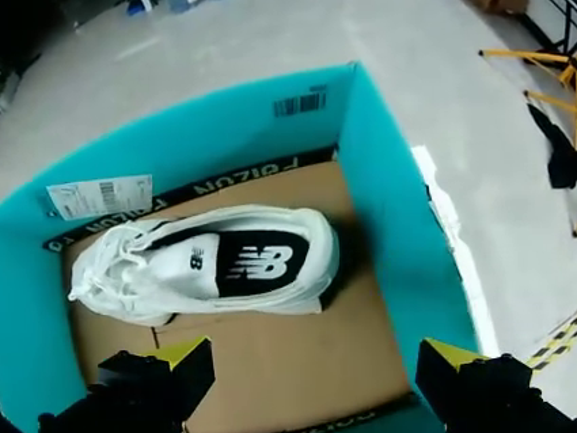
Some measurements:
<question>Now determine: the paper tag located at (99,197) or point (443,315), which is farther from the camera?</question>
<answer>the paper tag located at (99,197)</answer>
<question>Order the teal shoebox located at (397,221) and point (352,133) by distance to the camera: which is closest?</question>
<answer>the teal shoebox located at (397,221)</answer>
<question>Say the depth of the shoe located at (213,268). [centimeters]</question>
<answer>~21 centimeters</answer>
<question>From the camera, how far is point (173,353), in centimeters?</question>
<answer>~9 centimeters</answer>
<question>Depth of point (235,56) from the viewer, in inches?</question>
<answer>~57 inches</answer>
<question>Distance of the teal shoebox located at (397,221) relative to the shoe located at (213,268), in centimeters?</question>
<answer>~14 centimeters</answer>
